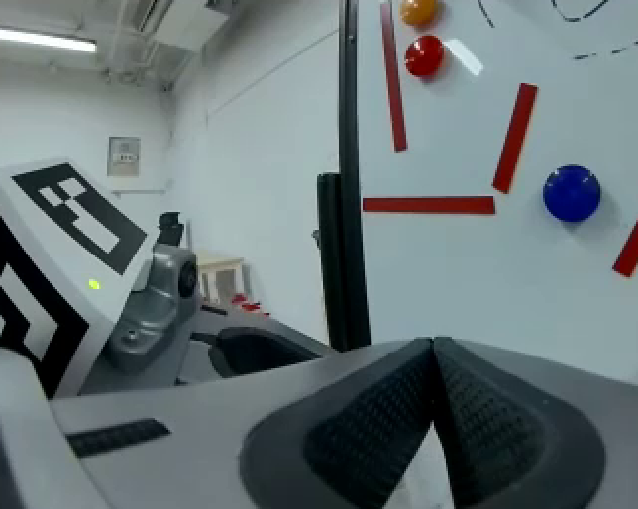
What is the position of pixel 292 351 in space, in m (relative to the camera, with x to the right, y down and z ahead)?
(-0.017, 0.056, 0.181)

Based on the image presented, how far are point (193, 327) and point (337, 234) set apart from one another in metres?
0.131

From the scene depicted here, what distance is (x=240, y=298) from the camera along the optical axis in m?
2.423

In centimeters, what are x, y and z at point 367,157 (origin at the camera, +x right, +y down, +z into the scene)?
(3.4, -7.3, 21.8)

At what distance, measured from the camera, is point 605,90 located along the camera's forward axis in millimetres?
85

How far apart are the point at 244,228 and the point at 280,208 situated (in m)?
0.612

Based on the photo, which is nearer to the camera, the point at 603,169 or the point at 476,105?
the point at 603,169

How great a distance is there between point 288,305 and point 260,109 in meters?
1.468

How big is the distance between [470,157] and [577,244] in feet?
0.264

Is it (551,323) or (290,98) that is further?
(290,98)

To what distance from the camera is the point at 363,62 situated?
208 mm

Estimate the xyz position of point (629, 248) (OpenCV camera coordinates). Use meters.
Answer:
(0.145, 0.005, 0.094)

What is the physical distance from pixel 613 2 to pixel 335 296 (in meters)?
0.283

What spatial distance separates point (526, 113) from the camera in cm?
12.2

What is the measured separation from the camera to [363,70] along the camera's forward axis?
0.684ft

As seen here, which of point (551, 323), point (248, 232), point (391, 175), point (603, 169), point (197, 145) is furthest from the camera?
point (197, 145)

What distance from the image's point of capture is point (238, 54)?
2.544 m

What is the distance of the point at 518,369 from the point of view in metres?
0.074

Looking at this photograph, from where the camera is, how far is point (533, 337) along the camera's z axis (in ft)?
0.467

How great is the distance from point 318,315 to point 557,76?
6.100 feet

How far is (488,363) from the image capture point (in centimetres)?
8.1

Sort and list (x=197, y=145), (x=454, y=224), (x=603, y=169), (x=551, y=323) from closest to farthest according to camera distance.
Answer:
(x=603, y=169) < (x=551, y=323) < (x=454, y=224) < (x=197, y=145)

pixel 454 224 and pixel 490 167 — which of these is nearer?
pixel 490 167
